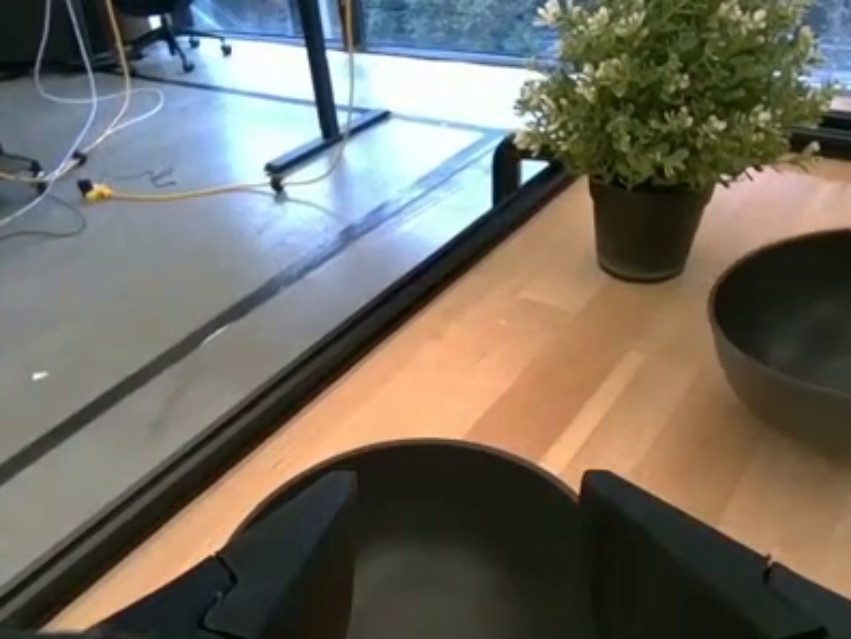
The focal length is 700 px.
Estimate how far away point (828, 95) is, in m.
0.431
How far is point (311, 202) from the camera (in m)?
2.684
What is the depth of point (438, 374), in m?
0.464
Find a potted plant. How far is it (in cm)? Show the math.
Pixel: (672, 97)
Endpoints: (517, 136), (789, 136)
Apparent size = 789 - 517 = 272 px
Actual size ≈ 16.5 cm
Distance from the camera = focal length · actual size / apparent size = 700 · 16.5 / 272 = 42.5 cm
